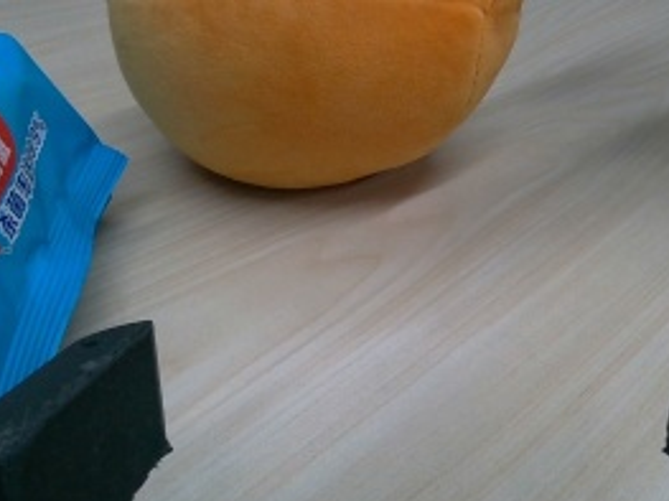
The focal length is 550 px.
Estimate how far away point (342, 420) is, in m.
0.153
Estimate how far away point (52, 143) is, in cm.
16.8
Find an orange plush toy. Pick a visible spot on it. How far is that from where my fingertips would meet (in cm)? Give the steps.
Where the fingertips would meet: at (416, 336), depth ≈ 11.2 cm
Orange plush toy: at (303, 92), depth ≈ 17.3 cm
Forward = object depth - fingertip depth = 17.3 - 11.2 = 6.1 cm
Right of the fingertips ≈ -2.9 cm
Down from the fingertips ≈ -7.3 cm
Distance = sqrt(forward^2 + right^2 + down^2) = sqrt(6.1^2 + (-2.9)^2 + (-7.3)^2) = 9.9 cm
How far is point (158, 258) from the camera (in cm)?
19.6
